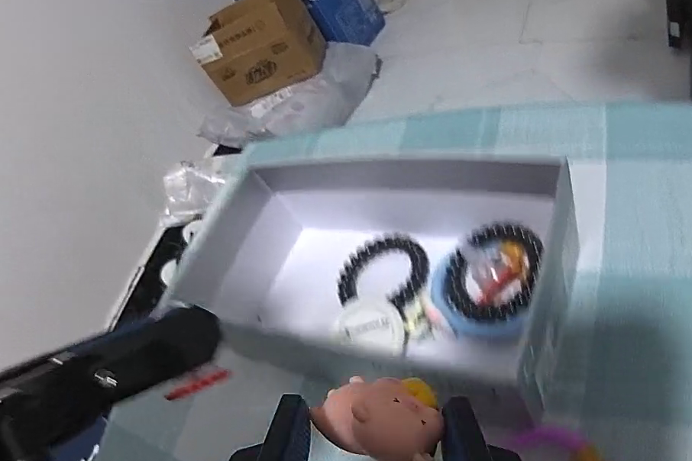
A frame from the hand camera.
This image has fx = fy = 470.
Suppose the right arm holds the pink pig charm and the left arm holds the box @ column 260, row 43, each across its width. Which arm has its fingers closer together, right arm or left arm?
right arm
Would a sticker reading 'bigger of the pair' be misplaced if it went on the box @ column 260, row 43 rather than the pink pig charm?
no
